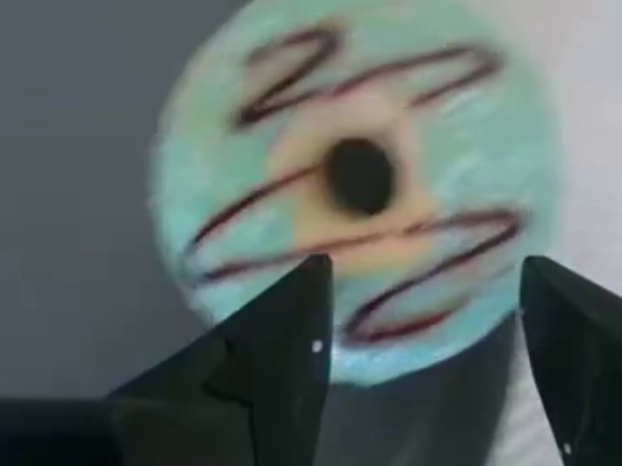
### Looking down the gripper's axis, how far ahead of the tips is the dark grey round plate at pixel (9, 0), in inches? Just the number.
1.9

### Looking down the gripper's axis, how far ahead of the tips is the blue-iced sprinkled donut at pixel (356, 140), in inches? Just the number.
1.0

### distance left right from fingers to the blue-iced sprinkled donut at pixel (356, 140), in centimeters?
left 1.3

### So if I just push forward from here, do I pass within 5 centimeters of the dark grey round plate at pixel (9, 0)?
No.

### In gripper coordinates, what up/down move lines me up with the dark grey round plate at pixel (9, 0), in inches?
up 2.0

